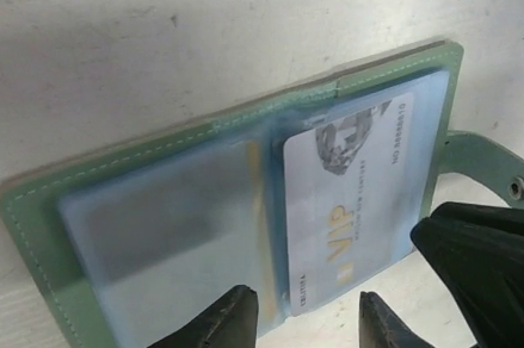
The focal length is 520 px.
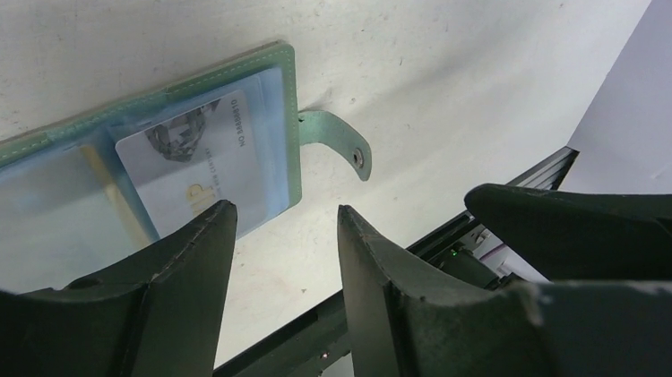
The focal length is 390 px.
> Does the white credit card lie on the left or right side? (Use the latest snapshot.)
Left
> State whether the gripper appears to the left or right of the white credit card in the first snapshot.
Left
